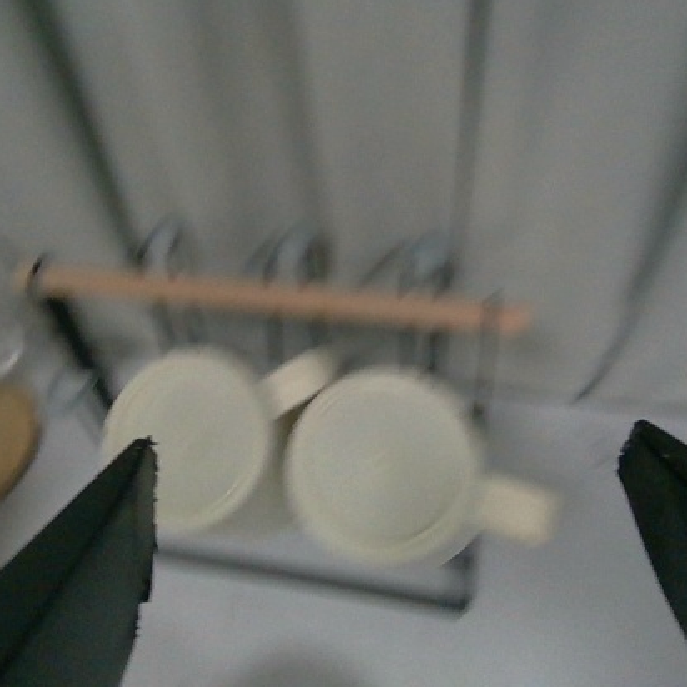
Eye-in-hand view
the cup @ column 392, row 486 forward separation from fingertips along the approach axis (inches): 4
finger alignment to the cup @ column 392, row 486 (inches; positive means right and up): +1, -5
